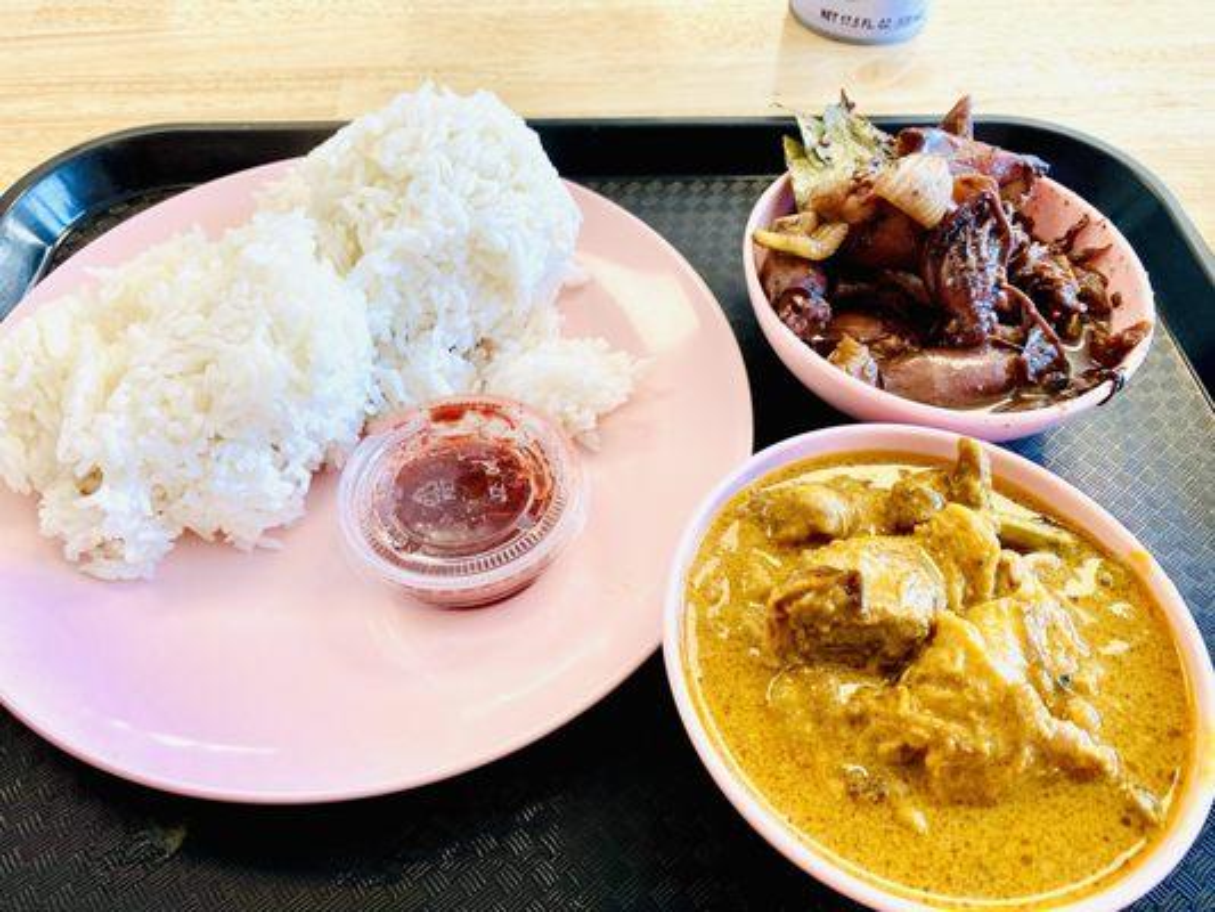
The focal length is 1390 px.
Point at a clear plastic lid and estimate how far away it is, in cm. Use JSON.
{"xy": [461, 500], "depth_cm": 39.9}
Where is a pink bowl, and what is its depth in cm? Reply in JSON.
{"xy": [972, 422], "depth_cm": 37.4}
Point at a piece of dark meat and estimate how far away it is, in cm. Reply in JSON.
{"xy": [969, 267], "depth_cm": 39.8}
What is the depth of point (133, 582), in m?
0.388
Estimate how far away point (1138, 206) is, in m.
0.481
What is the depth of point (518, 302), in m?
0.448
